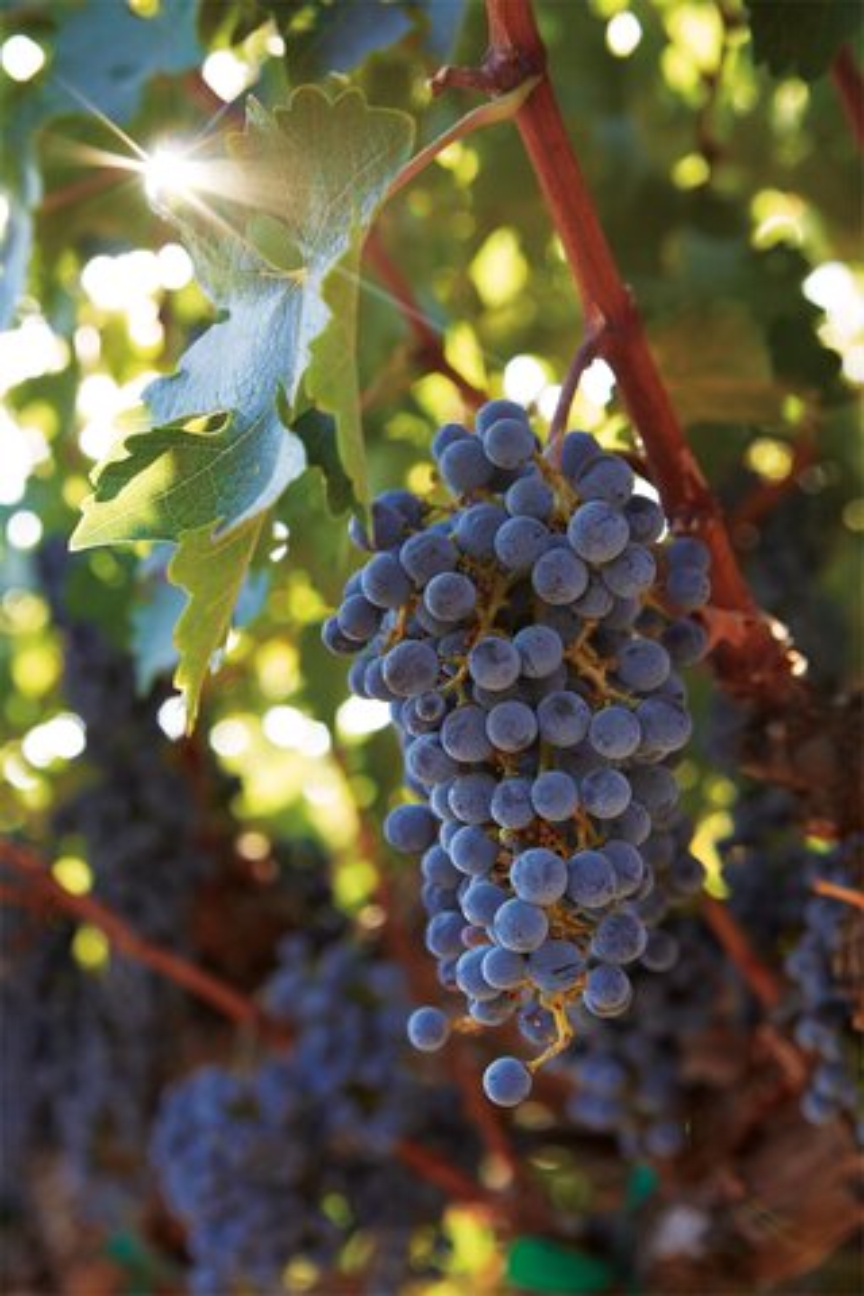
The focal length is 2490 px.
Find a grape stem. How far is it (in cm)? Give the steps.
Position in the image: (573, 387)
Opposite edges: (552, 460), (598, 319)
Size in pixels = sqrt((598 - 552)**2 + (460 - 319)**2) = 148 px
Actual size ~ 2.6 cm
Depth = focal length * actual size / size in pixels = 2490 * 2.6 / 148 = 43.7 cm
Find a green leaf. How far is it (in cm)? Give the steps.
Position in the image: (257, 352)
Opposite edges: (193, 714), (344, 93)
Size in pixels = sqrt((344 - 193)**2 + (714 - 93)**2) = 639 px
Actual size ~ 10.6 cm
Depth = focal length * actual size / size in pixels = 2490 * 10.6 / 639 = 41.3 cm
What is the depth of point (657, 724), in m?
0.414
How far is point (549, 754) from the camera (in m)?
0.408
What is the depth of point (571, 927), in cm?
40.5
